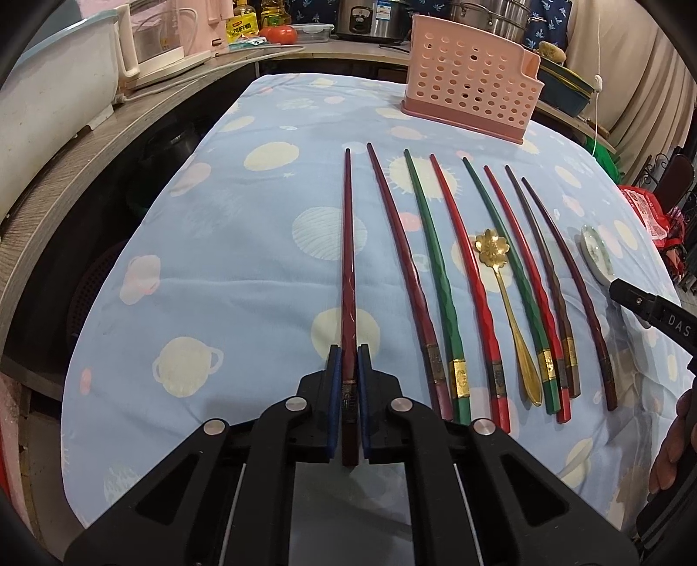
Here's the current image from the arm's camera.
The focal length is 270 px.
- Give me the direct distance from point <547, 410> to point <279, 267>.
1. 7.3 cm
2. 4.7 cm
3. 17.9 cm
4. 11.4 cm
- 3
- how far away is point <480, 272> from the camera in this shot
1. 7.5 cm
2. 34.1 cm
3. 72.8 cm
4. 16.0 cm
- 4
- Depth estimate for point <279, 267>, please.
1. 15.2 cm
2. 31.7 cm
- 1
